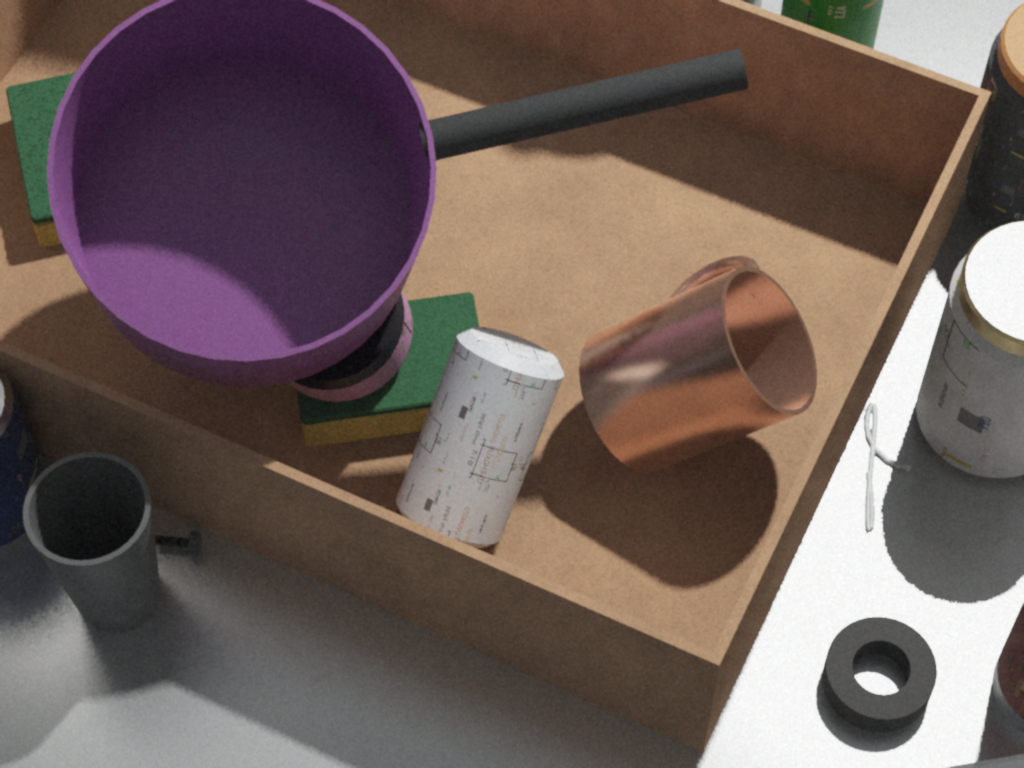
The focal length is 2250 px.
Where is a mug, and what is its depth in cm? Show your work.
Pixel: (692, 370)
Edge pixels: (585, 406), (802, 319)
Span in pixels = √((802 − 585)² + (406 − 319)²) = 234 px
Actual span ≈ 13.4 cm
Distance = focal length × actual span ÷ span in pixels = 2250 × 13.4 ÷ 234 = 128.8 cm
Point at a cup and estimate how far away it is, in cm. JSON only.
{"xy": [93, 526], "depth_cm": 125.6}
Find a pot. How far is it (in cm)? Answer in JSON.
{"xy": [277, 177], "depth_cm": 127.7}
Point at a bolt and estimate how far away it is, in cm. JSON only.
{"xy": [182, 542], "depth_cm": 128.7}
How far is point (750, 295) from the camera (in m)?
1.279
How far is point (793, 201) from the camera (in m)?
1.413
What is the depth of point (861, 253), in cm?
139.3
